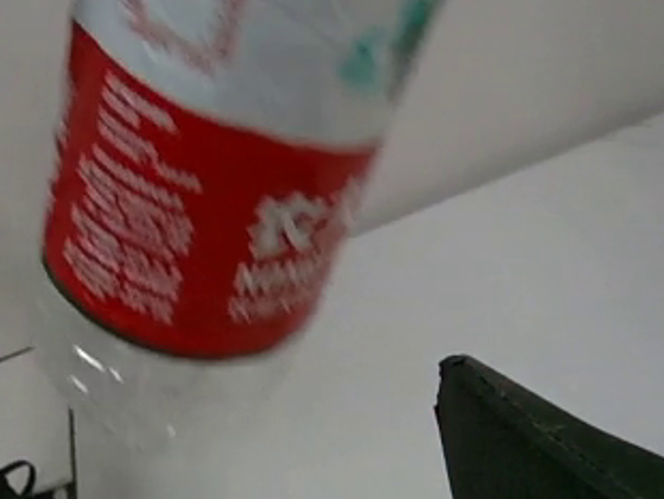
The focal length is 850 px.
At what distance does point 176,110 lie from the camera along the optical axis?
0.431 ft

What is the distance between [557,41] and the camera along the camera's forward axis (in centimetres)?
82.3

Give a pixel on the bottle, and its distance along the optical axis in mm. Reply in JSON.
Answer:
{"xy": [251, 114], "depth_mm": 132}

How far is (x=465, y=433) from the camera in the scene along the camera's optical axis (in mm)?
135

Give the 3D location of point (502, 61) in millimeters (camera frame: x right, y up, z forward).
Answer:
(156, 175, 816)

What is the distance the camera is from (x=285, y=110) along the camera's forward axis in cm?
13.2

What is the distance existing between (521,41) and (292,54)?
0.728m

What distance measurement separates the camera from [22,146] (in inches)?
28.68

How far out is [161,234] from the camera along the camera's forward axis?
0.479ft

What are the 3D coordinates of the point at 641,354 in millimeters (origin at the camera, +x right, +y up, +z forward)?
(224, -77, 649)

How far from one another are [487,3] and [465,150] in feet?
0.466

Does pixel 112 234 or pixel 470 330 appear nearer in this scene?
pixel 112 234

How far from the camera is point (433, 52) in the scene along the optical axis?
2.599 ft

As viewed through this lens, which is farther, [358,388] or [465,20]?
[465,20]

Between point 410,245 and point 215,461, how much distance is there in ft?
0.916

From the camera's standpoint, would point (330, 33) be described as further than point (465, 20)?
No

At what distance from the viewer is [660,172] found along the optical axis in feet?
2.627
